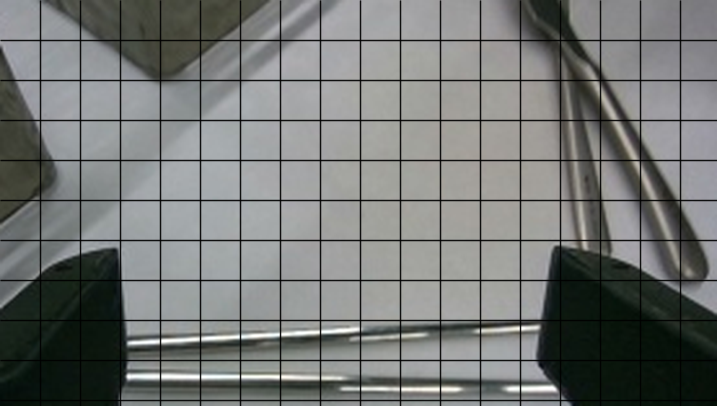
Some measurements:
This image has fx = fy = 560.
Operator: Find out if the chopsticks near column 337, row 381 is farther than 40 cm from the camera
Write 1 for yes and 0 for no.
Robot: 0
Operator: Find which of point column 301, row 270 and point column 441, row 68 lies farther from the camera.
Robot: point column 441, row 68
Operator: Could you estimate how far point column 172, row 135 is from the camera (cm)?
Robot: 23.3 cm
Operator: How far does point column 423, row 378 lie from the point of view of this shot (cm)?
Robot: 20.0 cm
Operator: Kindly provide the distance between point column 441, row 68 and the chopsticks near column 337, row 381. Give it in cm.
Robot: 16.0 cm
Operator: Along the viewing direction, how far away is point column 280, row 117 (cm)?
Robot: 24.8 cm
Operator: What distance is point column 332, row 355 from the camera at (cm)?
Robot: 19.8 cm
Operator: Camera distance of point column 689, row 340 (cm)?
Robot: 7.3 cm
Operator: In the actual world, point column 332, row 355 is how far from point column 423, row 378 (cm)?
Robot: 3.3 cm
